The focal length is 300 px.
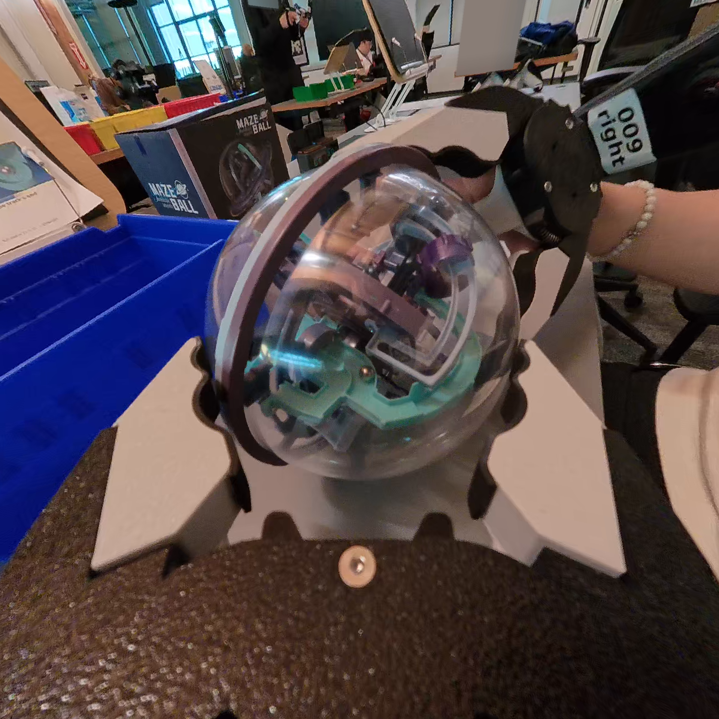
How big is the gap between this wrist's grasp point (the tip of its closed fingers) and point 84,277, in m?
0.367

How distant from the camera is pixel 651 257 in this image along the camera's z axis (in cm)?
23.6

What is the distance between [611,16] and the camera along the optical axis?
2566 mm

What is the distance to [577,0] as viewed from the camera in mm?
4717

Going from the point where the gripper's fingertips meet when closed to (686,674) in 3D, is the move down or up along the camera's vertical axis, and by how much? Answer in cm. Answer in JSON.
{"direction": "down", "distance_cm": 5.9}

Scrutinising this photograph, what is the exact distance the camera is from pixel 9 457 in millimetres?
171

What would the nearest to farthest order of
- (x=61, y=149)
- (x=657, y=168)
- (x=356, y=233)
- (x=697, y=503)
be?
(x=356, y=233) → (x=697, y=503) → (x=61, y=149) → (x=657, y=168)

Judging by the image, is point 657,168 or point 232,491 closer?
point 232,491

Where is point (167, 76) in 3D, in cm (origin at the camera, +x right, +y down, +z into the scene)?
(-234.9, -345.2, 368.5)

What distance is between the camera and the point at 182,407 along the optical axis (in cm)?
8.7

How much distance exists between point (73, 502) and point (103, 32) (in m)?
8.408

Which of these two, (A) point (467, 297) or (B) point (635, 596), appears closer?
(B) point (635, 596)

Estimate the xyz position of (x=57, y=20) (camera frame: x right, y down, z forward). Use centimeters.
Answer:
(-446.3, -500.5, 445.7)

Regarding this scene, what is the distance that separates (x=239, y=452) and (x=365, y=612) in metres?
0.202

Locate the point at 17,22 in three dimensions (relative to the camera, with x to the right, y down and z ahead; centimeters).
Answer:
(-557.8, -549.2, 491.8)

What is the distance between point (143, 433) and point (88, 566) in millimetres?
32

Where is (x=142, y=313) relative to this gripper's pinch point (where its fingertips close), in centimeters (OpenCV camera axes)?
(-15.3, -1.8, 5.9)

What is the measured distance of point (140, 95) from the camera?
1.794 meters

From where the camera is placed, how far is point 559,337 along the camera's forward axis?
10.17 inches

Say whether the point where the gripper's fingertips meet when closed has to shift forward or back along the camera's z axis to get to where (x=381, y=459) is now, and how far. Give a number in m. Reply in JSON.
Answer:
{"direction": "back", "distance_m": 0.029}

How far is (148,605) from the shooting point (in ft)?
0.153

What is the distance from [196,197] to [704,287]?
0.569 m

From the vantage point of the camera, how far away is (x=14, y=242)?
298 millimetres

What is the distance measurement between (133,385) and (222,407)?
0.165 metres

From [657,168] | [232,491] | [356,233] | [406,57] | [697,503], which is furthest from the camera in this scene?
[406,57]

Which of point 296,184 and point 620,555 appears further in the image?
point 296,184

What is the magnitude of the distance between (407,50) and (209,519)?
1.370 metres
